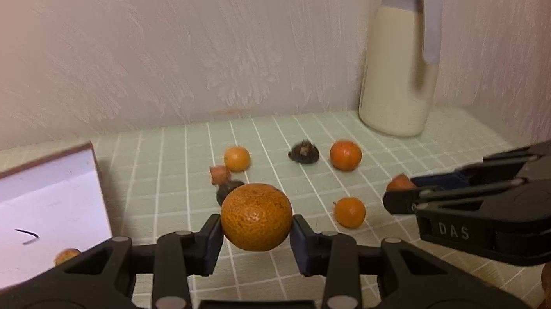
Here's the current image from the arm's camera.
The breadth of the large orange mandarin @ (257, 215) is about 35 mm.
